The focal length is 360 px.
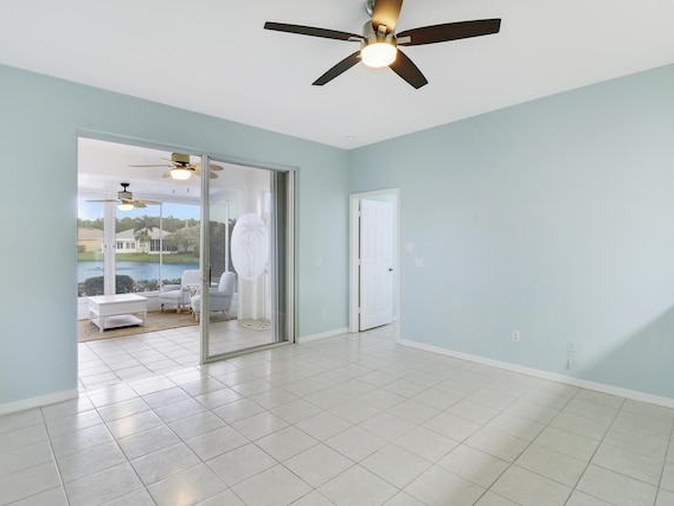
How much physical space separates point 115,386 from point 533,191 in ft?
15.1

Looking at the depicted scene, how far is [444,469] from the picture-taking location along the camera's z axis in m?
2.20

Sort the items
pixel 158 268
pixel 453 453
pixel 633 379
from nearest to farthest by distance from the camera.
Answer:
pixel 453 453, pixel 633 379, pixel 158 268

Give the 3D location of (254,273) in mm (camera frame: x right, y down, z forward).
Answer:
(-1078, 262, 4732)

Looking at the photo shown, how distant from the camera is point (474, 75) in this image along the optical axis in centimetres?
313

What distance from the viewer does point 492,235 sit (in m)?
4.06

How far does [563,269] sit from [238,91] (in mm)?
3586

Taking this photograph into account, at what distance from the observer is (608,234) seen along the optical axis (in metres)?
3.28

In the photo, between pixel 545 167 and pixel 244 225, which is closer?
pixel 545 167

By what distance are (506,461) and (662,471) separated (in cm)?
90

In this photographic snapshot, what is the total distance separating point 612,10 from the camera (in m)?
2.27

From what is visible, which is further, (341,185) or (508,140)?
(341,185)

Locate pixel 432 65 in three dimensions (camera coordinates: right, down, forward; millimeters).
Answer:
(783, -1525, 2957)

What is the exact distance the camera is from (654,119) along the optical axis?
10.0 ft

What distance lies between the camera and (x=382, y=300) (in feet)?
19.8

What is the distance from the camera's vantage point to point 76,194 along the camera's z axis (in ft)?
10.7

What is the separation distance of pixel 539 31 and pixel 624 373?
2.93 meters

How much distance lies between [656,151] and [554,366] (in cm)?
214

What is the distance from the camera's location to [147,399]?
10.6 ft

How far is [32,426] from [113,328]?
3509 millimetres

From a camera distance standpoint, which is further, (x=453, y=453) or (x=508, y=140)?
(x=508, y=140)

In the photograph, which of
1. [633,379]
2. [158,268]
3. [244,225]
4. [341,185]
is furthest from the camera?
[158,268]

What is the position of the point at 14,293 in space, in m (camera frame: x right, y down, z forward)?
(-2.65, 0.33, 3.00)
